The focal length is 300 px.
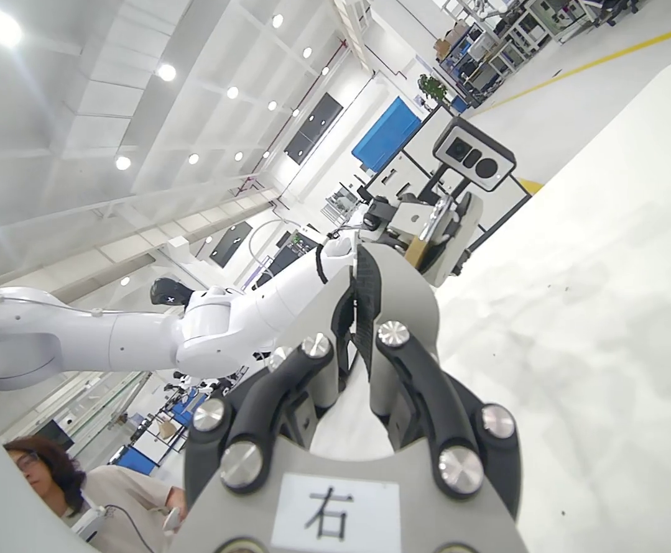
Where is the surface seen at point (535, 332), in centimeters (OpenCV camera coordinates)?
(20.2, 5.6, 29.1)

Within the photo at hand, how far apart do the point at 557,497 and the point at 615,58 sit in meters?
3.69

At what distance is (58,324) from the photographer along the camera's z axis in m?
0.40

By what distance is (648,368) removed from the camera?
0.19 meters

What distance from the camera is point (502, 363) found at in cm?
30.4

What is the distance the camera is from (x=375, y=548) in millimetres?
48

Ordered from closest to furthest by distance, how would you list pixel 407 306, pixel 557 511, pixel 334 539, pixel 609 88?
pixel 334 539 → pixel 407 306 → pixel 557 511 → pixel 609 88

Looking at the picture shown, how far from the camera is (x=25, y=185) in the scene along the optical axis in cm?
298.5

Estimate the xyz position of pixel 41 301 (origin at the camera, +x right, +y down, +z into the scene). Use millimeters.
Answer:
(-430, 37, 412)

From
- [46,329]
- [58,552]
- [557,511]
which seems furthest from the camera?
[46,329]

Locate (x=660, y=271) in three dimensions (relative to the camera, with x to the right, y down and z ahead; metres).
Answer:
(0.260, -0.003, 0.216)

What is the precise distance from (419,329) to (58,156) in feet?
14.92

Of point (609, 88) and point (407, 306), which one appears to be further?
point (609, 88)

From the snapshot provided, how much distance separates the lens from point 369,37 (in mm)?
5359

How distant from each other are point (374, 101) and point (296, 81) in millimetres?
1581

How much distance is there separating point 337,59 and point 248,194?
317.1 cm

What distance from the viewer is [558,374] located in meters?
0.24

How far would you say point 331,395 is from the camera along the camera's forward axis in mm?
91

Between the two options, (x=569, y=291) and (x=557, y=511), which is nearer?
(x=557, y=511)

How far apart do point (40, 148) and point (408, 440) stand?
14.673 feet

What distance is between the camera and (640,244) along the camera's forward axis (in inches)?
9.72

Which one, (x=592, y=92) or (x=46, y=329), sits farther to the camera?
(x=592, y=92)

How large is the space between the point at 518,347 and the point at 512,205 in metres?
2.06
